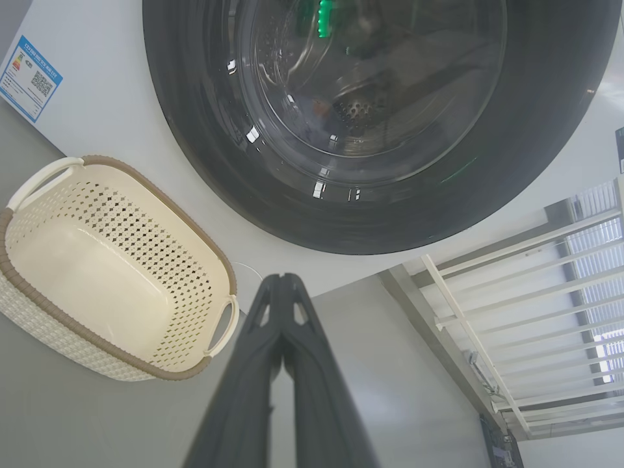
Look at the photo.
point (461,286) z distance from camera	1.61 m.
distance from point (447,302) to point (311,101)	1.53 m.
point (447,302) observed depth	1.67 m.
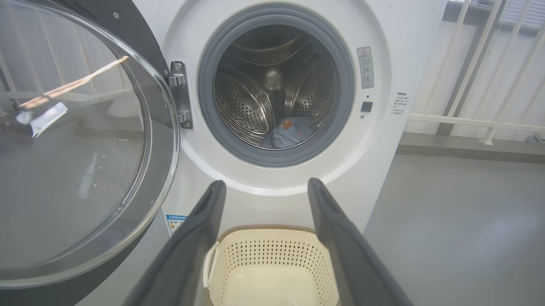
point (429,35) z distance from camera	0.37 m.
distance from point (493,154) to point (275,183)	1.52 m.
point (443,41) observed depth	1.12 m.
